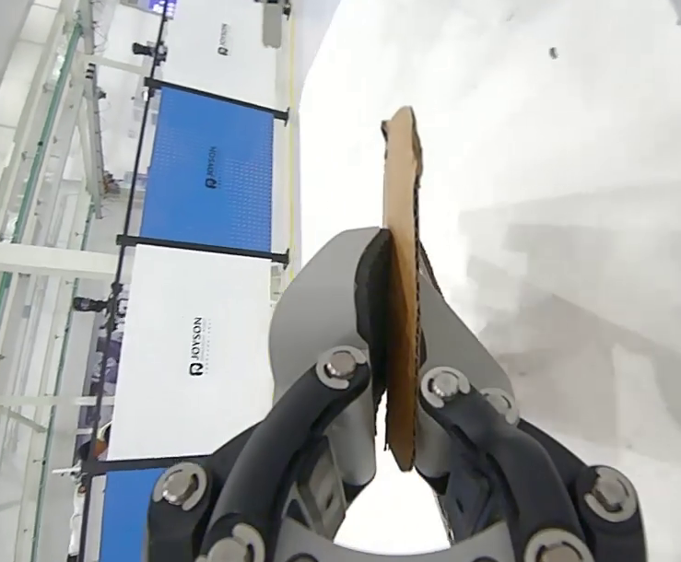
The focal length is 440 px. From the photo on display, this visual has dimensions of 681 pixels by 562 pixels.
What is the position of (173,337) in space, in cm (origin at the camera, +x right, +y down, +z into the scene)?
(-102.6, 35.0, 283.9)

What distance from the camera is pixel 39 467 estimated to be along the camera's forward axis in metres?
5.27

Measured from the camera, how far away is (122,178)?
19.099 ft

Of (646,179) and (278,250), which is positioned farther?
(278,250)

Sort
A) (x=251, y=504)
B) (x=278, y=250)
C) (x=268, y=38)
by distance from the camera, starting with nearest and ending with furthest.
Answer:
(x=251, y=504) < (x=268, y=38) < (x=278, y=250)

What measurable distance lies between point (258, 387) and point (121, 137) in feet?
15.30

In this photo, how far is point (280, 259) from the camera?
325.5 centimetres

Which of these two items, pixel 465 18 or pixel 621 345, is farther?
pixel 465 18

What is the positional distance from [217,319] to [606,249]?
291.6cm

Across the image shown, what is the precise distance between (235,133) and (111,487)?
2609 mm

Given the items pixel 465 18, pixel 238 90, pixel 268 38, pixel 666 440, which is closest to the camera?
pixel 666 440

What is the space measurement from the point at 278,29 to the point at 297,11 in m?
4.27

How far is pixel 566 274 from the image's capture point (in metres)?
0.24

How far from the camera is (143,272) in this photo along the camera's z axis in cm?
295.2

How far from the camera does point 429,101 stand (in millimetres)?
401

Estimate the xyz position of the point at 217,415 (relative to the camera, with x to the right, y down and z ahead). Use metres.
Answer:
(-0.732, 0.799, 2.721)

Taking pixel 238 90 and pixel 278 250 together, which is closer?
pixel 278 250

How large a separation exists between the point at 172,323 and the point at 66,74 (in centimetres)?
514.4

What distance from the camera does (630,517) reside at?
65 mm

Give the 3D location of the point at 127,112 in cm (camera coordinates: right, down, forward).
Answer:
(-284.6, -225.2, 607.9)

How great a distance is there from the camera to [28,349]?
5.54 m

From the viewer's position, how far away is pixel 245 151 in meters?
3.60

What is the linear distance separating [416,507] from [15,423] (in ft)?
21.31
